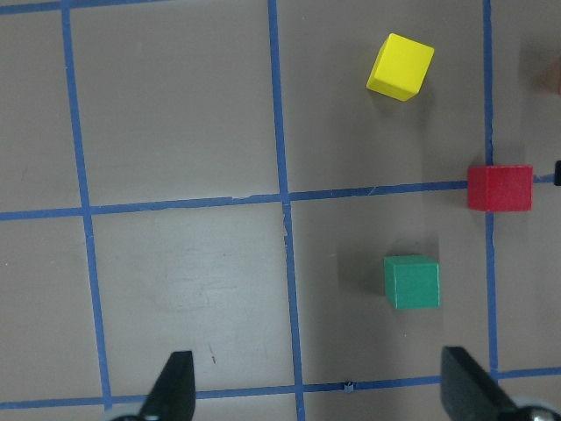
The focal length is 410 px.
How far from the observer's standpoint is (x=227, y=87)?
472mm

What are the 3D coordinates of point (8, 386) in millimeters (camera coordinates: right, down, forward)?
(-345, 219, 508)

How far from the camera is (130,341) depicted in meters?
0.501

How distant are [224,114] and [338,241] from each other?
0.201 meters

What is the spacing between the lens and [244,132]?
47.6 centimetres

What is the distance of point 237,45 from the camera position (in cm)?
46.7

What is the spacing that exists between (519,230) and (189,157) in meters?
0.400

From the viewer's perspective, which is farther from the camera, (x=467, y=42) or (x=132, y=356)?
(x=132, y=356)

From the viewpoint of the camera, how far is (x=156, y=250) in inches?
19.30

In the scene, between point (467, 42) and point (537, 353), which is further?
point (537, 353)

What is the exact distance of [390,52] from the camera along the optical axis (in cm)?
41.8

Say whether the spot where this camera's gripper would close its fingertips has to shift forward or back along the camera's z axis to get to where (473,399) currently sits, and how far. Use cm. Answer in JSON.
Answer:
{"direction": "back", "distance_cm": 4.1}

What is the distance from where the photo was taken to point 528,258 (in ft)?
1.591

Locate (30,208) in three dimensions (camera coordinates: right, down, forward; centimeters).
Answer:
(-30.4, -0.5, 48.8)

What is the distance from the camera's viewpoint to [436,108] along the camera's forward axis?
1.545ft

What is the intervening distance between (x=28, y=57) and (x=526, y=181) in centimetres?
57.4

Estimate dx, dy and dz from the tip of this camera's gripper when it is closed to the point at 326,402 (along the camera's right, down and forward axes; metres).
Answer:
(0.042, 0.178, 0.344)

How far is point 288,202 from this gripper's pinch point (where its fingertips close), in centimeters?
33.0

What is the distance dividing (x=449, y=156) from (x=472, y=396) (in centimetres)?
39.9

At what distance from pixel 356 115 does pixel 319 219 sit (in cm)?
12.9

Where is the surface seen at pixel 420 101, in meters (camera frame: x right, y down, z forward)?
(0.159, -0.128, 0.470)

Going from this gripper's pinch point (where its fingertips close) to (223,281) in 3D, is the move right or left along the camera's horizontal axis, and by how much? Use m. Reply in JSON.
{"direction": "left", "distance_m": 0.085}

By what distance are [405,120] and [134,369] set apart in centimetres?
44.6

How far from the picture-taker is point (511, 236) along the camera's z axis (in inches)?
19.01
